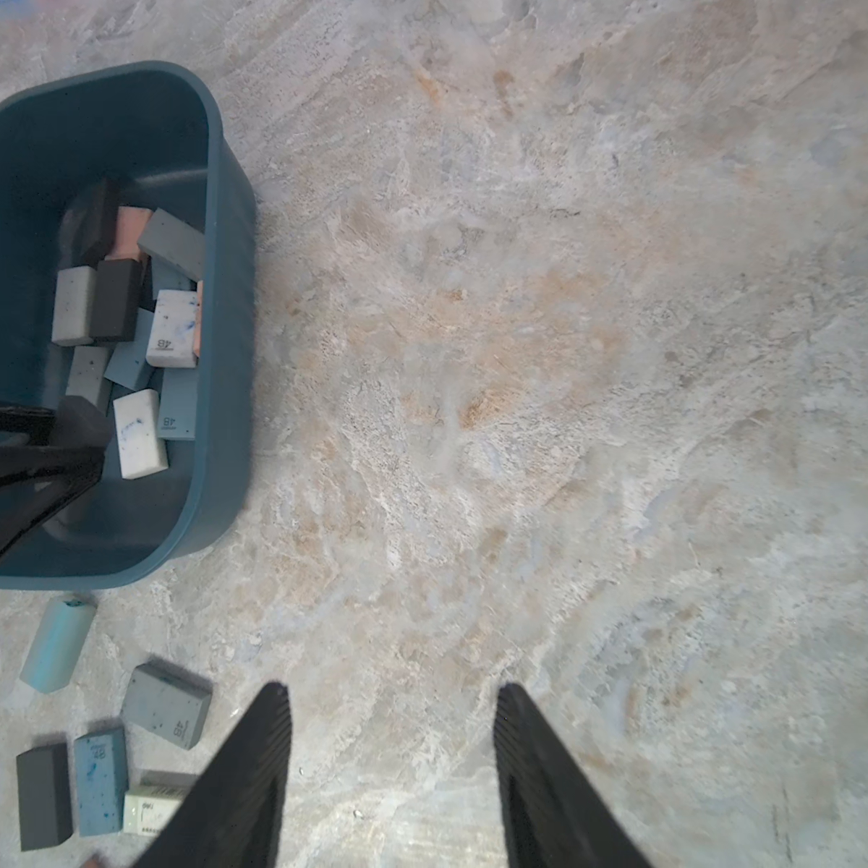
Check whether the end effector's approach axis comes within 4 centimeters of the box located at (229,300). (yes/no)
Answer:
no
